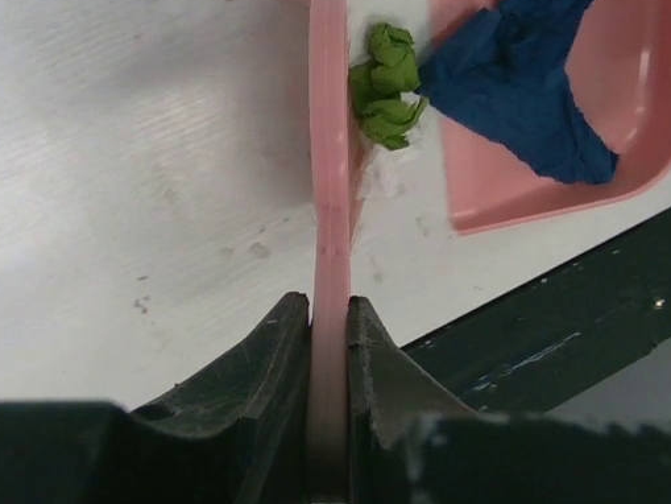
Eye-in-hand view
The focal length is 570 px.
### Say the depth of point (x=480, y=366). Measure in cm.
around 38.7 centimetres

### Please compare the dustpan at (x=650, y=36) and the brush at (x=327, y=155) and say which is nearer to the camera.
the brush

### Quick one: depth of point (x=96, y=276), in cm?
around 26.2 centimetres

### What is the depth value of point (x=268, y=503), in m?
around 0.076 metres

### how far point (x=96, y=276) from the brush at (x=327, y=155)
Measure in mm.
around 162 millimetres

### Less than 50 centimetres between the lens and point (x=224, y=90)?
yes

